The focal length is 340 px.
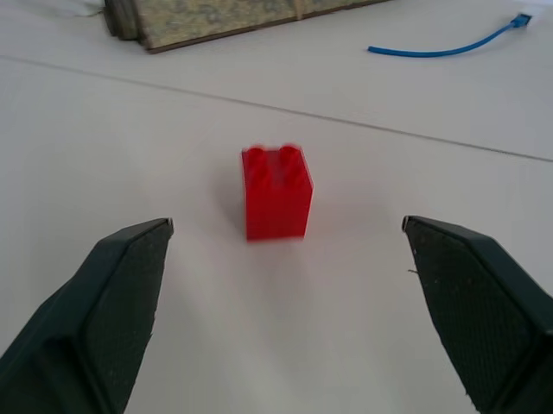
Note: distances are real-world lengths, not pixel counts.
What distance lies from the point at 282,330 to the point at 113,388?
85mm

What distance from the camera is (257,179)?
0.15m

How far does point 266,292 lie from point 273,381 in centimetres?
3.8

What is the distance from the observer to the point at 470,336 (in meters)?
0.07

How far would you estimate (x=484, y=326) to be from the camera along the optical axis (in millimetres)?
67

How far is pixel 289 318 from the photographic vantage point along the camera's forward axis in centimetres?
14.5

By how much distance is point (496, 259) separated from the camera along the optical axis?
0.223 feet

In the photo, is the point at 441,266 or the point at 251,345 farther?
the point at 251,345

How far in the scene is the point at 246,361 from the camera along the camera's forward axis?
0.429 ft

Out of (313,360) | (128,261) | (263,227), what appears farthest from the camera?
(263,227)

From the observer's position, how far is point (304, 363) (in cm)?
13.1

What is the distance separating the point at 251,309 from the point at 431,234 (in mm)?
87

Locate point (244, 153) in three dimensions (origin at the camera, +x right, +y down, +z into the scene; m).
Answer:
(-0.013, -0.026, 0.168)

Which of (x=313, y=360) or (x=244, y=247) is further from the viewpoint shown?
(x=244, y=247)

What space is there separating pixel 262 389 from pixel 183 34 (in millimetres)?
303

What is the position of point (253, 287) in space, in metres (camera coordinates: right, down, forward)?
(-0.008, 0.038, 0.156)

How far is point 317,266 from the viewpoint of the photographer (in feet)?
0.53

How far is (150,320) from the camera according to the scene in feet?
0.27

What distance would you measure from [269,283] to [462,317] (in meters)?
0.10

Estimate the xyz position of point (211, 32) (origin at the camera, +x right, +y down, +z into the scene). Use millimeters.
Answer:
(-57, -165, 321)

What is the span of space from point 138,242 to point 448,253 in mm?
72

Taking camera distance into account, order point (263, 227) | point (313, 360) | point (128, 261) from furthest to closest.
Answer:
point (263, 227) → point (313, 360) → point (128, 261)

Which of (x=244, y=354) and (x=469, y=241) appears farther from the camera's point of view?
(x=244, y=354)
